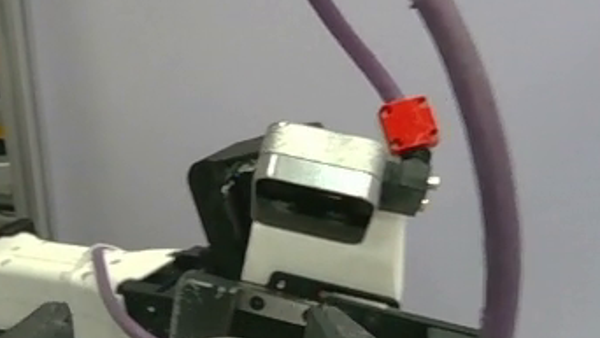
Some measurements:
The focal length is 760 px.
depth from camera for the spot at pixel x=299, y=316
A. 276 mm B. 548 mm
A. 276 mm
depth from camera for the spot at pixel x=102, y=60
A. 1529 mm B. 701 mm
B. 701 mm
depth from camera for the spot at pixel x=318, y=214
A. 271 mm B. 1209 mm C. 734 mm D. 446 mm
A. 271 mm
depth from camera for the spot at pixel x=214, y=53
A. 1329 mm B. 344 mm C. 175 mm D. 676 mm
D. 676 mm
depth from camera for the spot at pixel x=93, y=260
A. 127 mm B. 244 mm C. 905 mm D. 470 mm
D. 470 mm
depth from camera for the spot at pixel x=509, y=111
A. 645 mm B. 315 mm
A. 645 mm
